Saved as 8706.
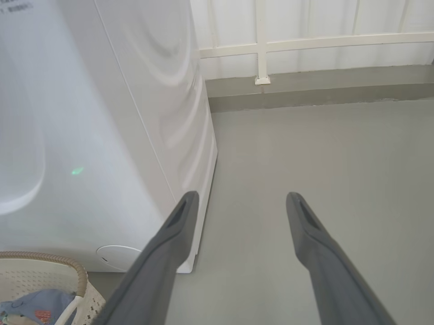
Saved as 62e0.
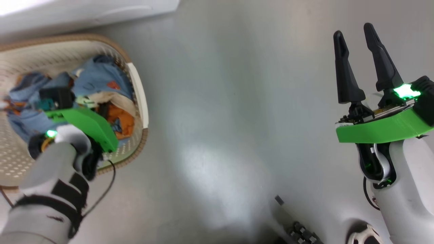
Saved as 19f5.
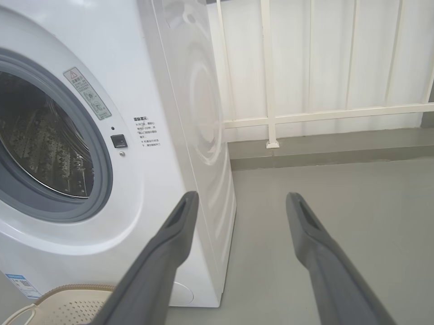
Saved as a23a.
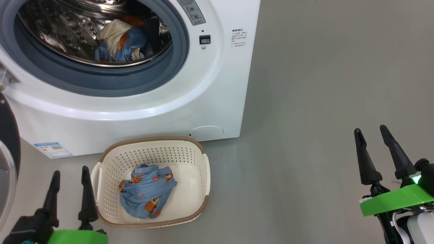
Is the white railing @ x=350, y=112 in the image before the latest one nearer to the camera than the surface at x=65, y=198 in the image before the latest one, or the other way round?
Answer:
the surface at x=65, y=198 in the image before the latest one
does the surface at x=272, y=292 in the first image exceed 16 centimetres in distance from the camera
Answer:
yes
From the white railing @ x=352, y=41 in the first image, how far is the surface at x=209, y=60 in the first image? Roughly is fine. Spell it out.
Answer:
sixty-four centimetres
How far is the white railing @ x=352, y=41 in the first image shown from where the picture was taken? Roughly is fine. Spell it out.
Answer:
ninety-two centimetres
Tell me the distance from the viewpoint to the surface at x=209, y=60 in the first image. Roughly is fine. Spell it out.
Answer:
one hundred twelve centimetres
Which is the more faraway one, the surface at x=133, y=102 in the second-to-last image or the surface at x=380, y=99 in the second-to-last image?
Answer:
the surface at x=380, y=99 in the second-to-last image
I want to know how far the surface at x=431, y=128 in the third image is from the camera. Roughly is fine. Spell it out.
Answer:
one hundred fourteen centimetres
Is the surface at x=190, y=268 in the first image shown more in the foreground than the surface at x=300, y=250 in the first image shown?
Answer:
no
